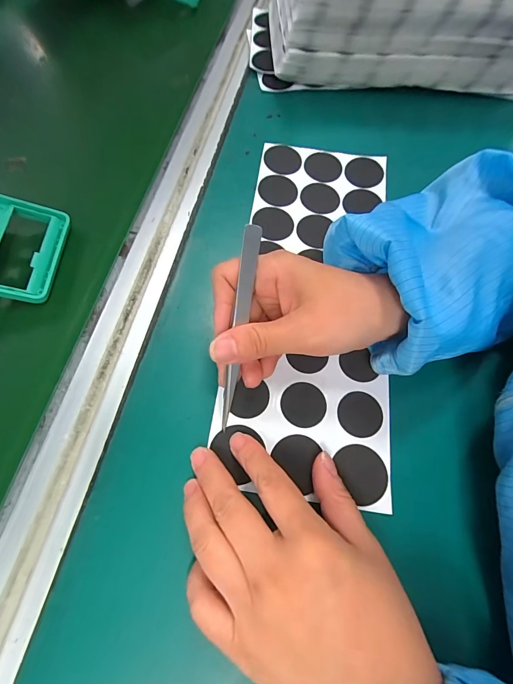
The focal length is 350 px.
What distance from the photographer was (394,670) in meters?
0.131

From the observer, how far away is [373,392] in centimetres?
23.6

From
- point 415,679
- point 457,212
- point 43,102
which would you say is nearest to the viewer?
point 415,679

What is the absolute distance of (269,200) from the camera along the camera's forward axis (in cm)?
29.9

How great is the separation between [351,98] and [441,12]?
0.095 meters

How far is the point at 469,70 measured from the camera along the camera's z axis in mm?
363

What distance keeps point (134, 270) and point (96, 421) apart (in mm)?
116

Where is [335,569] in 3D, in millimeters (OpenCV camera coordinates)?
(33, 96, 146)

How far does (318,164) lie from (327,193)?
0.035 meters

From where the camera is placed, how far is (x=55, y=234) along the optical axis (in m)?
0.269

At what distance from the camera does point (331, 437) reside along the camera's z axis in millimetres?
222

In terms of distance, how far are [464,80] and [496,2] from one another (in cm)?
7.0

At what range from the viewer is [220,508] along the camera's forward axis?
17.2cm

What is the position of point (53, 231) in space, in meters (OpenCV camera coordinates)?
(-0.159, -0.086, 0.268)

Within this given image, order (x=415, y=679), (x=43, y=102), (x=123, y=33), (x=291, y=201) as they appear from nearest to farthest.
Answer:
1. (x=415, y=679)
2. (x=291, y=201)
3. (x=123, y=33)
4. (x=43, y=102)

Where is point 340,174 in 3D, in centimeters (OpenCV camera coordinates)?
(7.6, -15.2, 31.7)

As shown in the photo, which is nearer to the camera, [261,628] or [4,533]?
[261,628]

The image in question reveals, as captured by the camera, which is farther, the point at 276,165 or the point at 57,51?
the point at 57,51

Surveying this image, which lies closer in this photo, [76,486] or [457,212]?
[76,486]

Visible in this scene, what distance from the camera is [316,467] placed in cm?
20.2

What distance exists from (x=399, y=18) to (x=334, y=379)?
0.326 meters

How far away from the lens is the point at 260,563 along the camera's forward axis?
0.151 m

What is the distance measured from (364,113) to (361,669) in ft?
1.437
